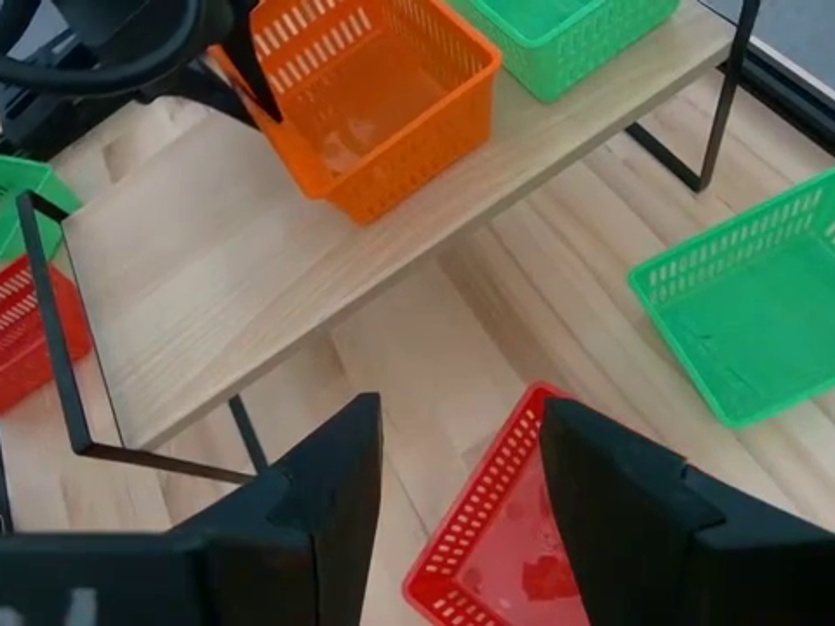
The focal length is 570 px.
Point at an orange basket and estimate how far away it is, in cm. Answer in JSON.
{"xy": [378, 66], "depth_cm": 36.8}
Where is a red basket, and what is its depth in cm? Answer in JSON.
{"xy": [491, 576], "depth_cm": 36.6}
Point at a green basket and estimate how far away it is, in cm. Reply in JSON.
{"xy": [811, 289], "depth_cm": 37.4}
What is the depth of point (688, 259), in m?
0.37
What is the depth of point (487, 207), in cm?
30.7
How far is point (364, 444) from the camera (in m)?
0.08
